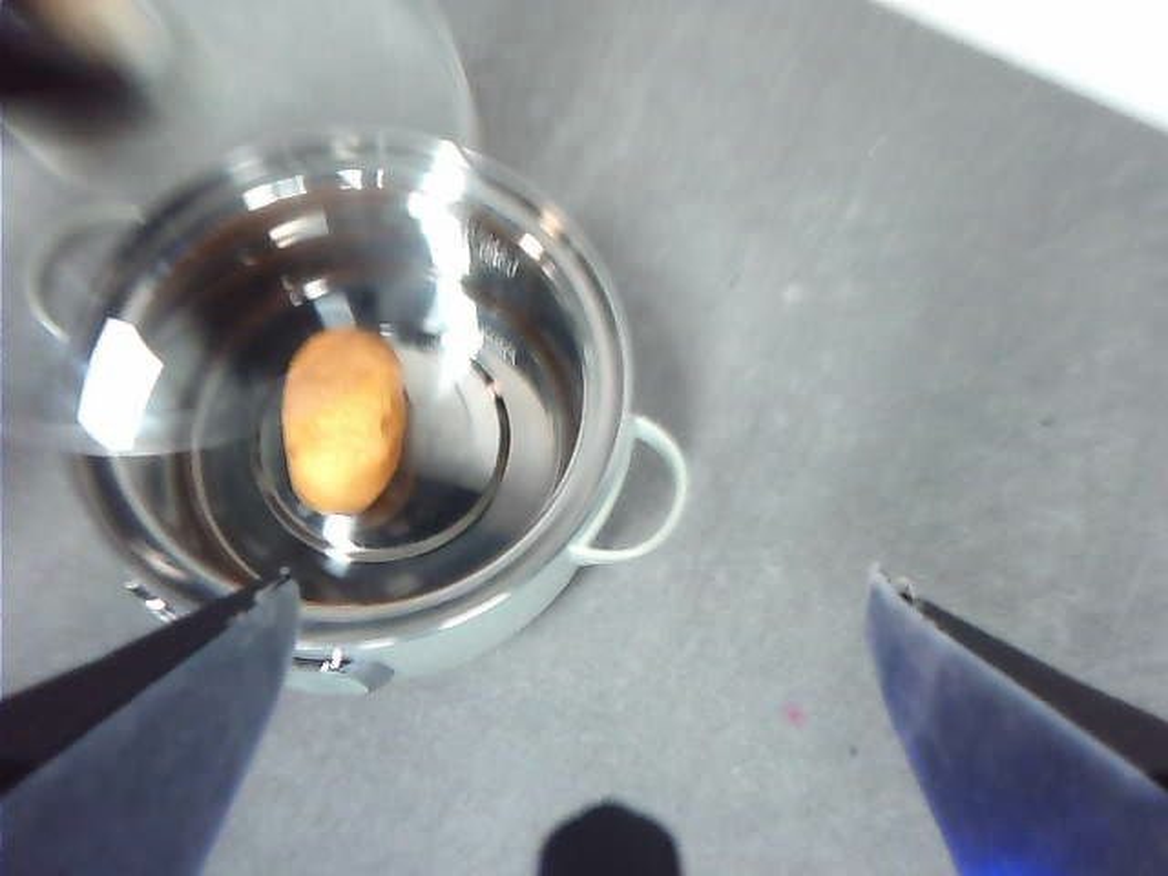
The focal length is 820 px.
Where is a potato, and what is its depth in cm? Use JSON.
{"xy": [344, 420], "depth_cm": 37.6}
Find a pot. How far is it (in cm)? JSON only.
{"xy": [453, 435], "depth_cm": 47.4}
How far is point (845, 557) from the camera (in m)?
0.501
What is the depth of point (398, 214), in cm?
41.4
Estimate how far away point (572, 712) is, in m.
0.454
